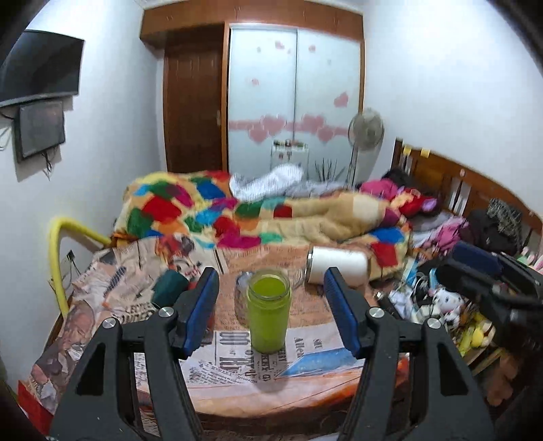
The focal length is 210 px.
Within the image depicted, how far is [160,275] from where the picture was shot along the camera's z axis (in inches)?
23.67

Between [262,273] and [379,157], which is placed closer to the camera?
[262,273]

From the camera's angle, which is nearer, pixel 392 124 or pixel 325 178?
pixel 392 124

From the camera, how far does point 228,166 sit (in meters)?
2.205

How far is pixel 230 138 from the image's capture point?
2075mm

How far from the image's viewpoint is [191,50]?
1.941 meters

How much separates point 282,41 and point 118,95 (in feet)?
5.645

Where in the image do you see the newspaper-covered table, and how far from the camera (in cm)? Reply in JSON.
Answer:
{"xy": [305, 383], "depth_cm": 27.1}

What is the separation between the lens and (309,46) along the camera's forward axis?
64.15 inches

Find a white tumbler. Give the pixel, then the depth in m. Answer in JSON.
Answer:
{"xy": [346, 262], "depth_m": 0.433}

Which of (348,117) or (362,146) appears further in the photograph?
(348,117)

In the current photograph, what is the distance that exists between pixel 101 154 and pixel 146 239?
4.093 feet

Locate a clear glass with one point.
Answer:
(244, 285)

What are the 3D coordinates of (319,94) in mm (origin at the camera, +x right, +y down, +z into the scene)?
(514, -1335, 1916)

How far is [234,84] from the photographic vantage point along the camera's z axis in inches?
70.81

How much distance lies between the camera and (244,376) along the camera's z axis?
283mm

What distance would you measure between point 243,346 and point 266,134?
209.0 centimetres

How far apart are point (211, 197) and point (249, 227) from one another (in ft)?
1.136

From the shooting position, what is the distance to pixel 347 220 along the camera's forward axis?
80.2cm

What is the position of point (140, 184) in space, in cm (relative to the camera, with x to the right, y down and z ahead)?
(-67.3, -17.5, 91.0)

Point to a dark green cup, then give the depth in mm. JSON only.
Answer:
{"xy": [169, 291], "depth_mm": 377}
